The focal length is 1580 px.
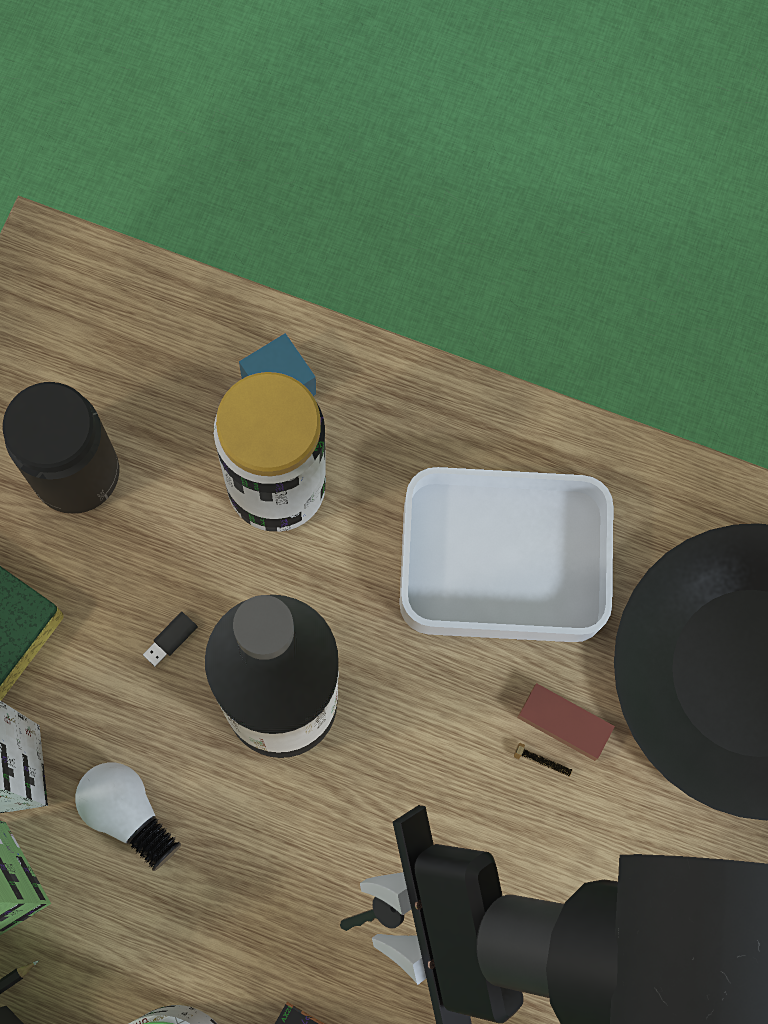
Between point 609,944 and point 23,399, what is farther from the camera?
point 23,399

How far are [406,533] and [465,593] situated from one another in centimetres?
6.2

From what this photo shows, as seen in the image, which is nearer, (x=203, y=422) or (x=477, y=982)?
(x=477, y=982)

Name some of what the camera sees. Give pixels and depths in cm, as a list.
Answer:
- USB stick [170, 639]: 107.6 cm
- jar [61, 447]: 99.6 cm

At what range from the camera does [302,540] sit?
110.5cm

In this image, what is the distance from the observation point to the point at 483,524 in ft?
3.638

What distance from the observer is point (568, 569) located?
1.103 meters

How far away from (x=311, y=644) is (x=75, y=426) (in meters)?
0.242

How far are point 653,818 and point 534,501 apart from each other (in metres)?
0.233

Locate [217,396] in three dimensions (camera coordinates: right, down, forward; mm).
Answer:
(-119, -83, 1129)

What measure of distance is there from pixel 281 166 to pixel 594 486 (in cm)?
88.5

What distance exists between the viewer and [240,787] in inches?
41.81

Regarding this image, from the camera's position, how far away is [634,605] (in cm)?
108.1

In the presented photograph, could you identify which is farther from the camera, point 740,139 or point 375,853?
point 740,139

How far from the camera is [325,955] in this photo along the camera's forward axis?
1037 millimetres

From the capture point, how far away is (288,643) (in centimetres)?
79.1

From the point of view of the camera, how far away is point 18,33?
1874 mm

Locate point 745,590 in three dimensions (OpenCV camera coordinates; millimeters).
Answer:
(253, 55, 1102)
